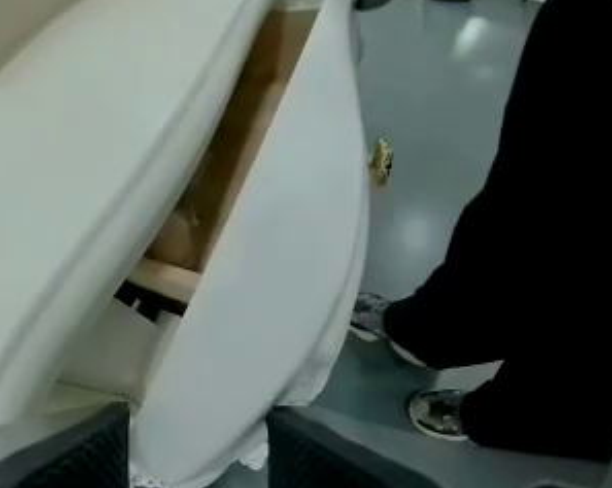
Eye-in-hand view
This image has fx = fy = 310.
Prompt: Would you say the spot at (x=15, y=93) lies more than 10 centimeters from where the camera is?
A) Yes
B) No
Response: A)

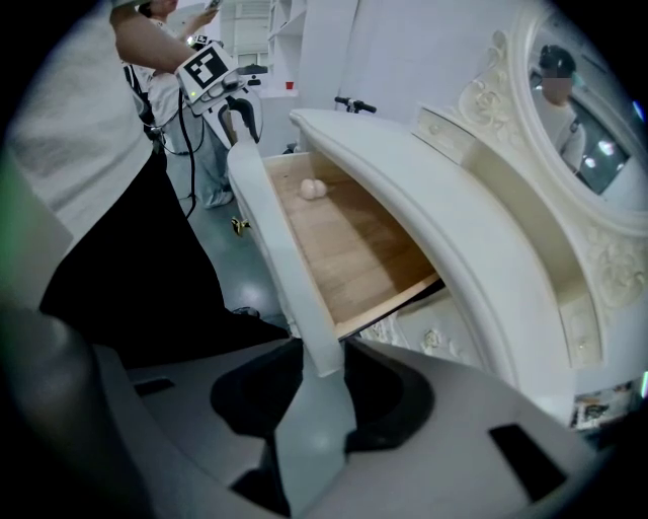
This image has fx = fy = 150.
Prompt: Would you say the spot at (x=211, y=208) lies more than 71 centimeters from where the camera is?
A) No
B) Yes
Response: B)

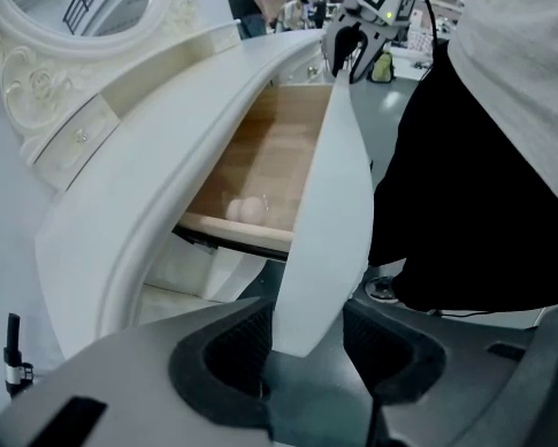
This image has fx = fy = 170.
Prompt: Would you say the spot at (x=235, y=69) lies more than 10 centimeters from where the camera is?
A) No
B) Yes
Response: B)

